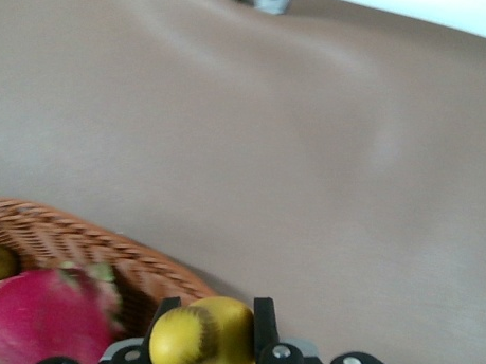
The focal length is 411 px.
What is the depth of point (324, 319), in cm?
33.9
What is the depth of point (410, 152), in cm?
36.3
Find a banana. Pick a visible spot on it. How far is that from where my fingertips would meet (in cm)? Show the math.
Where the fingertips would meet: at (217, 320), depth ≈ 16.4 cm
Banana: at (205, 353), depth ≈ 11.8 cm
Forward = object depth - fingertip depth = 11.8 - 16.4 = -4.6 cm
Right of the fingertips ≈ -0.1 cm
Down from the fingertips ≈ -0.7 cm
Total distance = √(forward² + right² + down²) = √((-4.6)² + (-0.1)² + (-0.7)²) = 4.7 cm
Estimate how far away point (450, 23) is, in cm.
37.8
